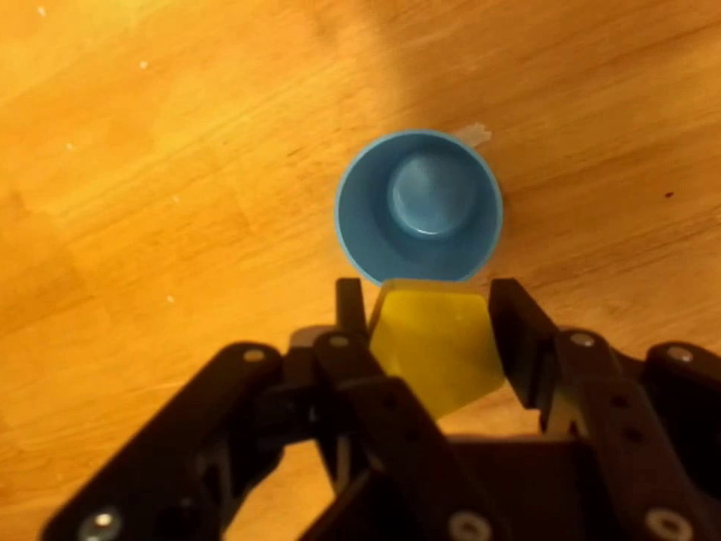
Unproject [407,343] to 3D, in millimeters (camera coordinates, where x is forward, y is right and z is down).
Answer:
(152, 13, 20)

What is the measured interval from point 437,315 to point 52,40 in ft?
1.284

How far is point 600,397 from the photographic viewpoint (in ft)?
0.325

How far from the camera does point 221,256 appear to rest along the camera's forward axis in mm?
407

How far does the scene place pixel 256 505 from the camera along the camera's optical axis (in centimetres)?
46.2

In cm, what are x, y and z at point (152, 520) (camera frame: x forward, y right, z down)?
(7.6, -2.9, 3.5)

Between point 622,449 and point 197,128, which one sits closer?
point 622,449

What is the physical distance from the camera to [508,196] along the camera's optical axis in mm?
348

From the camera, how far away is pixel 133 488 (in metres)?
0.080

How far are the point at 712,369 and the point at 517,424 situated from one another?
0.276 m

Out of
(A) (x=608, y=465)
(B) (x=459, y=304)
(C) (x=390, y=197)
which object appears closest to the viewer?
(A) (x=608, y=465)

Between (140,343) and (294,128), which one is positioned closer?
(294,128)

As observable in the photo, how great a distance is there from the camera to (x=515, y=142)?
1.119ft

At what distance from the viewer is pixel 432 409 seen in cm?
15.2

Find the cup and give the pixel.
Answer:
(420, 207)

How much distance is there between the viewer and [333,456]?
112mm

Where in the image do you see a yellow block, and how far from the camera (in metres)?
(438, 352), 0.153 metres

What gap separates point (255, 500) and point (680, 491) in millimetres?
439

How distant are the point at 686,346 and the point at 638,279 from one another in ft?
0.784
